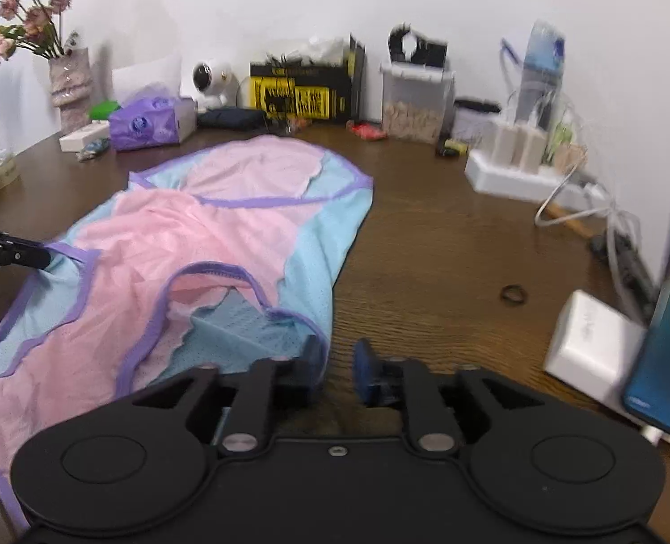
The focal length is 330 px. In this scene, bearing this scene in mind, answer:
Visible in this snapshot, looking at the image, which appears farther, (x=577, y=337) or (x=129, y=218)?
(x=129, y=218)

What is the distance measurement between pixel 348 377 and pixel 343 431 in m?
0.033

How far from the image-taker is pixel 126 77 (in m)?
0.413

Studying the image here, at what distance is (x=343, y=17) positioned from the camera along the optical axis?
0.483 meters

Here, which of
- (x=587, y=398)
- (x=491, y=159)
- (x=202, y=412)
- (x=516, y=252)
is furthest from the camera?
(x=491, y=159)

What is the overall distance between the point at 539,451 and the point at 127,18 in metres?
1.044

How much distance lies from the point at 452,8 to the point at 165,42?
2.135 ft

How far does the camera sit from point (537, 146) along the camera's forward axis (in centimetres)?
33.1

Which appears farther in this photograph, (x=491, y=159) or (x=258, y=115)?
(x=258, y=115)

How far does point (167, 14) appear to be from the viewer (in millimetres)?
540

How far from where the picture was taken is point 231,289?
0.223 metres

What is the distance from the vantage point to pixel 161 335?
0.614ft

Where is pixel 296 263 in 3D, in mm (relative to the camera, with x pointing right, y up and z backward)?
(-29, 6, -247)

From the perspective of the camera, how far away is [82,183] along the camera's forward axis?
1.247ft

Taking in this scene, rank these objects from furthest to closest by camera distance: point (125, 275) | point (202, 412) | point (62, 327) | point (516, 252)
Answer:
point (516, 252) > point (125, 275) > point (62, 327) > point (202, 412)

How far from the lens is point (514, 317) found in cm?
21.3

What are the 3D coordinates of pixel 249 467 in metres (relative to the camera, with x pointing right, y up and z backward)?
(-0.015, -0.034, -0.050)

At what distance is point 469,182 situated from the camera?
1.281ft

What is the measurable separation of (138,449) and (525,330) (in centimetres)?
22.8

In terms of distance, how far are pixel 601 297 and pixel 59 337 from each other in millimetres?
437

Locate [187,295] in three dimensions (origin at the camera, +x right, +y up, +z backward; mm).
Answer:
(-102, -17, -216)

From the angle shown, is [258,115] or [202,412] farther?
[258,115]

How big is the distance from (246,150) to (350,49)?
0.251 meters
